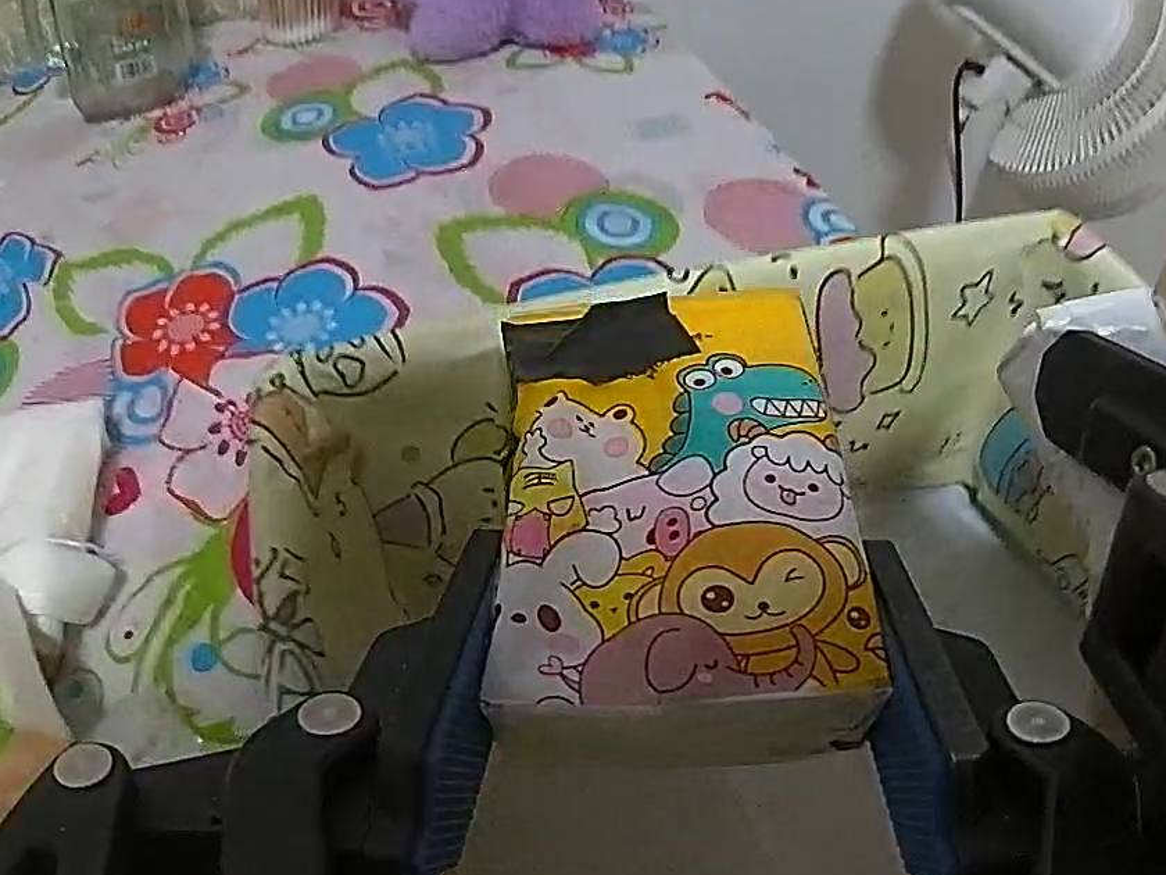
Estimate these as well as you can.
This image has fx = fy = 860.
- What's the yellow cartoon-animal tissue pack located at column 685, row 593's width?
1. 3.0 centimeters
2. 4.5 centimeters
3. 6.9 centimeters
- 2.
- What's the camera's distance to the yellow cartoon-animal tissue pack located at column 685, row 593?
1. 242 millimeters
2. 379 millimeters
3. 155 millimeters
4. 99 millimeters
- 4.
